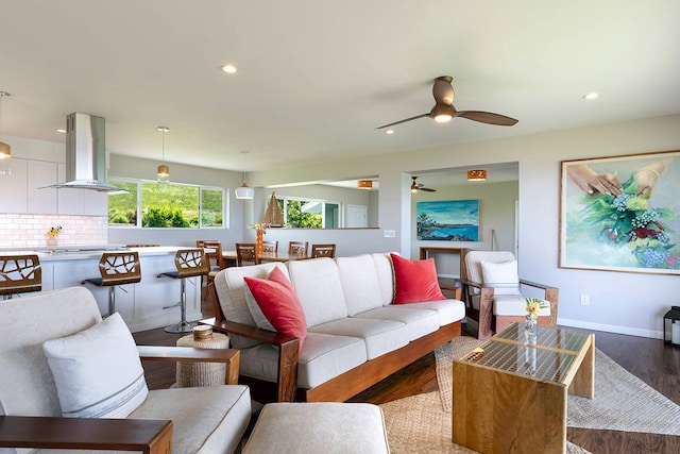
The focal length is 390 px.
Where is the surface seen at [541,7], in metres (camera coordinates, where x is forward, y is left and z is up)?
(2.23, -1.16, 1.26)

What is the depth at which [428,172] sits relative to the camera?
6.28 metres

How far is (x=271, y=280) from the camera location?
2555 millimetres

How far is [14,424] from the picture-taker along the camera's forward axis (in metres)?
1.16

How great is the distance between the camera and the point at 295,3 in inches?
86.7

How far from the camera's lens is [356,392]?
2455 mm

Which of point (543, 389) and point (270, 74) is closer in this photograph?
point (543, 389)

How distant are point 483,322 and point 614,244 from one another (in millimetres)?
1874

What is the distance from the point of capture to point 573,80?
329cm

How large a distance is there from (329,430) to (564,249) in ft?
14.3

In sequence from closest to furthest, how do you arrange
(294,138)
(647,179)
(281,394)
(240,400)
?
1. (240,400)
2. (281,394)
3. (647,179)
4. (294,138)

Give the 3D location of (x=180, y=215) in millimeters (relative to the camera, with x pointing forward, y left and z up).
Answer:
(7812, 3223, 236)

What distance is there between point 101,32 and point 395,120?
9.80 feet

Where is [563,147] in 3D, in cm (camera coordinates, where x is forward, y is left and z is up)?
(479, -277, 99)

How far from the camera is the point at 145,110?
4180mm

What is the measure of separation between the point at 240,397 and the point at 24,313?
0.89 meters

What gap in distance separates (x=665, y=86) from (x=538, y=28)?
1847 millimetres

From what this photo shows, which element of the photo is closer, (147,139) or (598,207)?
(598,207)

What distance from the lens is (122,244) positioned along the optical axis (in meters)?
6.91

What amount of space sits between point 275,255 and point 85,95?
11.7ft

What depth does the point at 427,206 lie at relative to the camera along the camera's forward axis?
33.3 ft

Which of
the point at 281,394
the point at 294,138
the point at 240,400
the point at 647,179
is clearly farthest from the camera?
the point at 294,138

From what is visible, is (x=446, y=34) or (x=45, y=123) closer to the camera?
(x=446, y=34)
